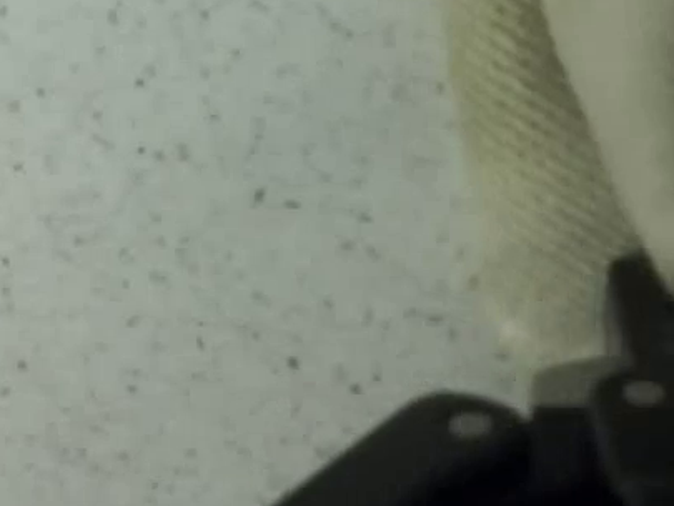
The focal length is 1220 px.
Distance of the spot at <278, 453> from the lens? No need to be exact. Its depth is about 0.21 meters.
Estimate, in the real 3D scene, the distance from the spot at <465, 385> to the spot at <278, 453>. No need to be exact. 0.04 meters
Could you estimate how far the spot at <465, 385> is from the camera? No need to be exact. Estimated at 0.20 meters.
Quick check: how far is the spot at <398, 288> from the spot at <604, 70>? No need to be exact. Somewhere around 0.06 meters.
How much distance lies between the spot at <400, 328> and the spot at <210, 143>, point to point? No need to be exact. It comes to 0.04 meters.
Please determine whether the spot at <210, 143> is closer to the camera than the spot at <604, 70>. no
